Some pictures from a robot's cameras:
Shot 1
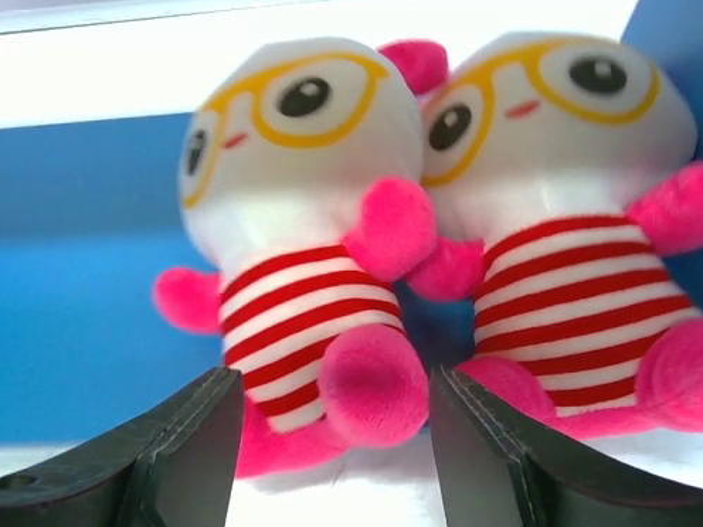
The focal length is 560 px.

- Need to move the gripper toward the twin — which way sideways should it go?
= right
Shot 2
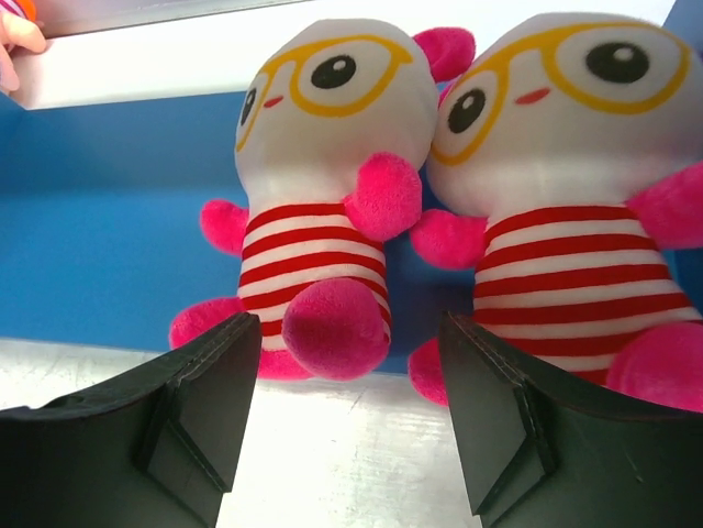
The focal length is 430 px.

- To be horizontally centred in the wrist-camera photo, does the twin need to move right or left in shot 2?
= left
